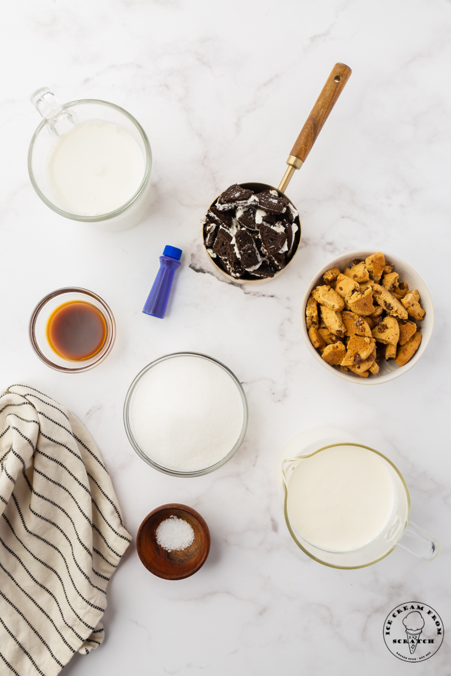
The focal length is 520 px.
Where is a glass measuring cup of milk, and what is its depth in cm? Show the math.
Pixel: (350, 507)
Edge pixels: (281, 468), (438, 554)
Size in the image = √((438 − 281)² + (554 − 468)²) = 179 px
Actual size ≈ 14.4 cm
Depth = focal length × actual size / size in the image = 520 × 14.4 / 179 = 41.8 cm
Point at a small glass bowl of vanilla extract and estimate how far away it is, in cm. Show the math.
Pixel: (71, 330)
Edge pixels: (28, 328), (115, 332)
Size in the image = √((115 − 28)² + (332 − 328)²) = 87 px
Actual size ≈ 8.1 cm
Depth = focal length × actual size / size in the image = 520 × 8.1 / 87 = 48.4 cm
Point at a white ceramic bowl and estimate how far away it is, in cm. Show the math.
Pixel: (424, 324)
Edge pixels: (371, 249), (378, 384)
Size in the image = √((378 − 371)² + (384 − 249)²) = 135 px
Actual size ≈ 11.5 cm
Depth = focal length × actual size / size in the image = 520 × 11.5 / 135 = 44.3 cm
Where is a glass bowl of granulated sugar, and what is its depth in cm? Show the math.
Pixel: (186, 414)
Edge pixels: (152, 361), (220, 466)
Size in the image = √((220 − 152)² + (466 − 361)²) = 125 px
Actual size ≈ 11.0 cm
Depth = focal length × actual size / size in the image = 520 × 11.0 / 125 = 45.8 cm
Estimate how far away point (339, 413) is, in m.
0.493
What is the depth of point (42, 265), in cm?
50.1
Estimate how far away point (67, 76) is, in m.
0.497
